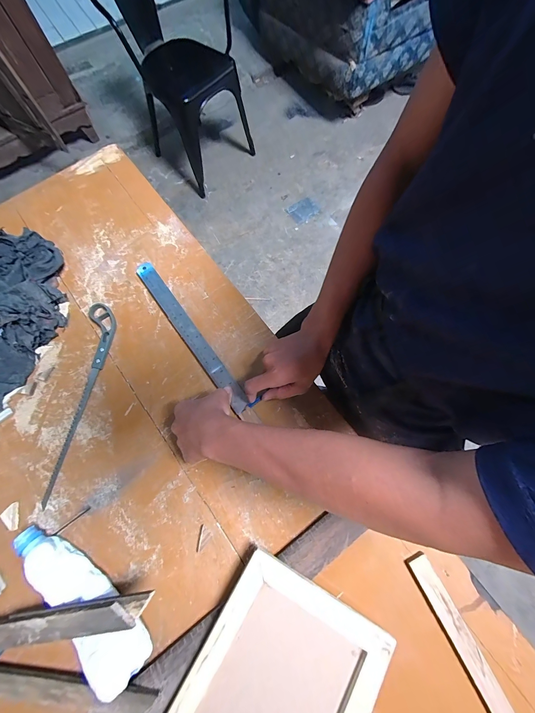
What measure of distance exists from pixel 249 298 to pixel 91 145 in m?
1.34

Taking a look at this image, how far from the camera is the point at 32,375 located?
46.9 centimetres

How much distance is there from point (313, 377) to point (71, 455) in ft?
1.29

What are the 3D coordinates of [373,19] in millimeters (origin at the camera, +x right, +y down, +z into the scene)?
(458, -1454, 1216)

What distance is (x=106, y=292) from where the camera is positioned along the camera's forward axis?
1.695 ft

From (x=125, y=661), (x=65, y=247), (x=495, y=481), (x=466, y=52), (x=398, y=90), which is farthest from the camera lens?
(x=398, y=90)

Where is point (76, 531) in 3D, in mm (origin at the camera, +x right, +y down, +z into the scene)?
(-280, 257, 413)

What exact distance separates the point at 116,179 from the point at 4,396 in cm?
46.9

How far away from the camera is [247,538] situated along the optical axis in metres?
0.41

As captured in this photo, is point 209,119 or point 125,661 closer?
point 125,661

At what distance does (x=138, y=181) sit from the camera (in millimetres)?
584

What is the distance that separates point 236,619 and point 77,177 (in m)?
0.82

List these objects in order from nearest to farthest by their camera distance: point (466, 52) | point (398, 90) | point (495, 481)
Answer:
point (495, 481)
point (466, 52)
point (398, 90)

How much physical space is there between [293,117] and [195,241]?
168.8 centimetres

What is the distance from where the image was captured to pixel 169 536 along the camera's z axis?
1.349 feet

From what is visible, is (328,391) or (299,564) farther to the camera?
(328,391)

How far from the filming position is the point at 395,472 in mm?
204

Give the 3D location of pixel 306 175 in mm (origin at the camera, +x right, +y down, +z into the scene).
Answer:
(222, -1027, 1596)

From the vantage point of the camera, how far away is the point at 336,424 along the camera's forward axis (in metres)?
0.44

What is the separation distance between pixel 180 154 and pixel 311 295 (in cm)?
112.5

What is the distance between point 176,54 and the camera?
48.31 inches

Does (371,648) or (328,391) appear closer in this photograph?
(371,648)

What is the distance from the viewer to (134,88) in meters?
1.71
